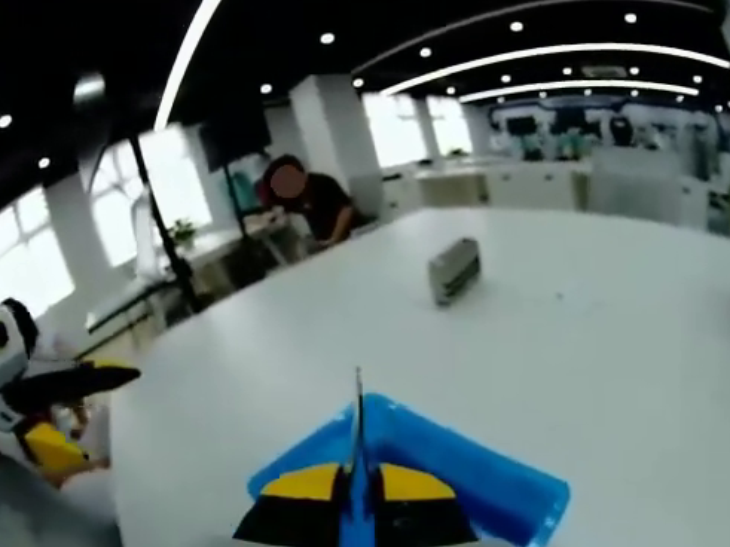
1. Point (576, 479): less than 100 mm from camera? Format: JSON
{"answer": false}
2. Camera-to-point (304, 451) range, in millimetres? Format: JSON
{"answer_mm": 193}
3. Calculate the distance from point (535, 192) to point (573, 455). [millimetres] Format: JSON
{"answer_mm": 2454}
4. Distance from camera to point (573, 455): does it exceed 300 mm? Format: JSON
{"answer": false}
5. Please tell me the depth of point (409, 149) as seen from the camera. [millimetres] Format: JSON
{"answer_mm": 5390}
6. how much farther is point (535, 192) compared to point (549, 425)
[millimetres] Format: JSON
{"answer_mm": 1962}
